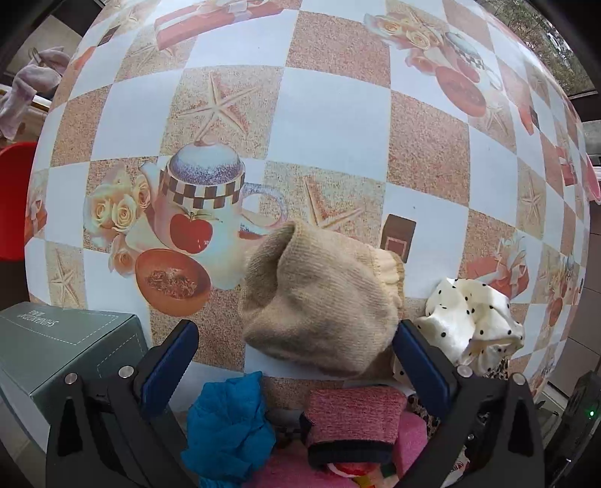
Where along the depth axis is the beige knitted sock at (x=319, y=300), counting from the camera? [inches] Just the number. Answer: 3.3
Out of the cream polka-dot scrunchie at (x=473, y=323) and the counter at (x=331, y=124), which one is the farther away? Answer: counter
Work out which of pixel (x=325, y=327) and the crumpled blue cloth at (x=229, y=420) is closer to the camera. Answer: pixel (x=325, y=327)
